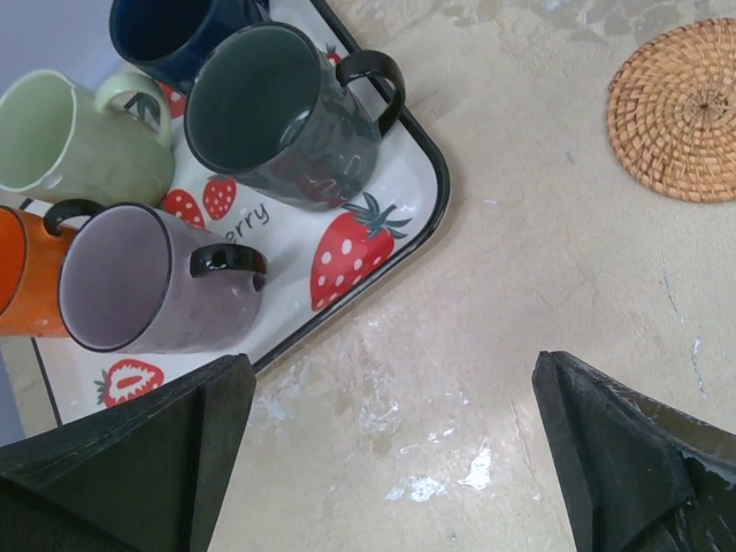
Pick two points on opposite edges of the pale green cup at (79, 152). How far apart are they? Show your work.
True span ~ 7.4 cm
Edge pixels: (78, 197), (81, 86)
Apparent span = sqrt((81 - 78)**2 + (197 - 86)**2) = 111 px
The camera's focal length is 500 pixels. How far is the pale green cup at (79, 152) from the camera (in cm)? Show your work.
Depth = focal length * true span / apparent span = 500 * 7.4 / 111 = 33.3 cm
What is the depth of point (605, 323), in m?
0.274
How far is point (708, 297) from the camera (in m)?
0.259
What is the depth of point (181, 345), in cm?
30.1
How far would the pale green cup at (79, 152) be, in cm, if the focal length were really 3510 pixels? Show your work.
Depth = focal length * true span / apparent span = 3510 * 7.4 / 111 = 234.0 cm
